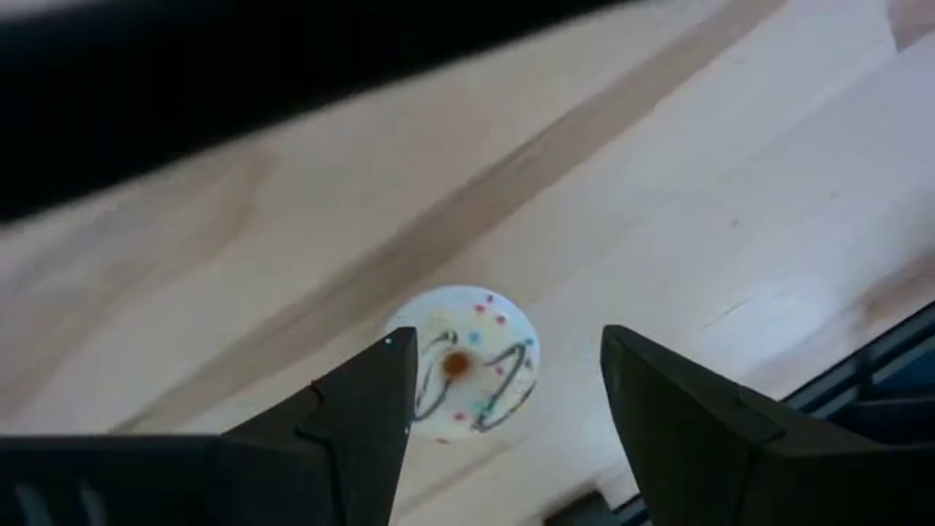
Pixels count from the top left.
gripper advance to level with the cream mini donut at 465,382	1.2 inches.
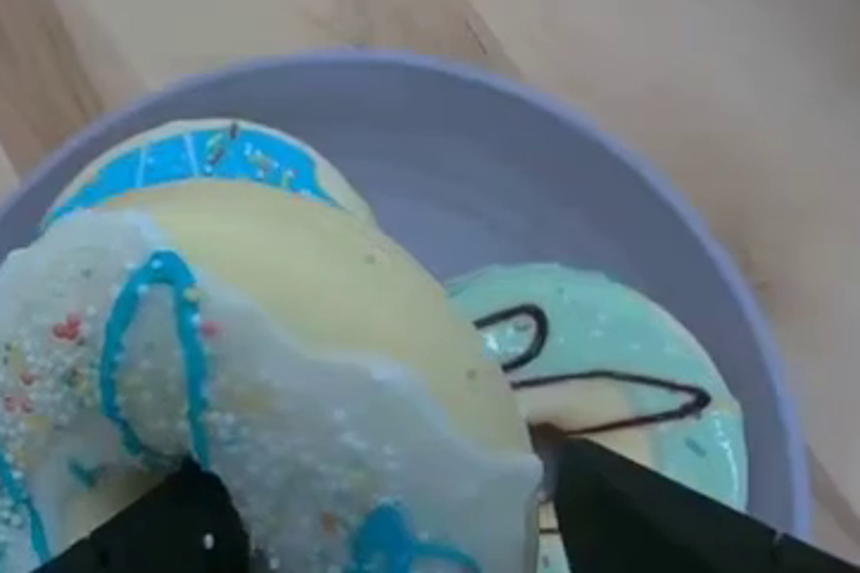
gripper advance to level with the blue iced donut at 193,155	1.8 inches.
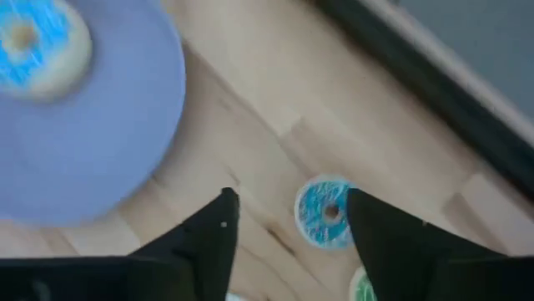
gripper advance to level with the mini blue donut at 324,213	2.2 inches.
